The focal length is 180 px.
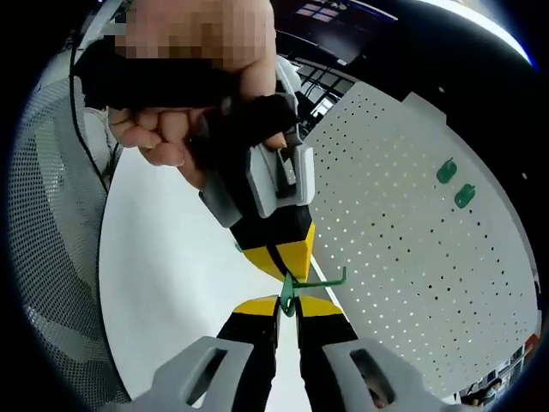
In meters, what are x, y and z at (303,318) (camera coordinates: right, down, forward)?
(0.009, 0.053, 0.078)

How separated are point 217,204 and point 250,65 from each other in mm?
80

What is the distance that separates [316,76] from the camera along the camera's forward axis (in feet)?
12.821

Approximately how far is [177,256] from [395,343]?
1.271 feet

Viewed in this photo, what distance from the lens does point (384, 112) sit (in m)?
0.291

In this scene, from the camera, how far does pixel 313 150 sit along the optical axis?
1.343ft

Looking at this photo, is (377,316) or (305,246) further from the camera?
(377,316)

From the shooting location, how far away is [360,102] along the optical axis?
0.331m

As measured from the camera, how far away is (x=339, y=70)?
10.891 ft

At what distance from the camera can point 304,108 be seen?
255.1 cm

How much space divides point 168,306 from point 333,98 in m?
4.754

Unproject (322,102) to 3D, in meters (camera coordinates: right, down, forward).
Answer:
(0.943, -2.717, 3.897)

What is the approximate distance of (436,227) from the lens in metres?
0.216

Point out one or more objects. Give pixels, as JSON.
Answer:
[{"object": "green hook assembly", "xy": [292, 290]}]

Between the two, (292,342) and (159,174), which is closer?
(292,342)

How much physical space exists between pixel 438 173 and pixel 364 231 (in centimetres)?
17.5

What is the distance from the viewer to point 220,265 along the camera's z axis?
0.766 ft

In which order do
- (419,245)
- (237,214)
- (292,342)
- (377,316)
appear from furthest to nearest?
1. (377,316)
2. (419,245)
3. (292,342)
4. (237,214)
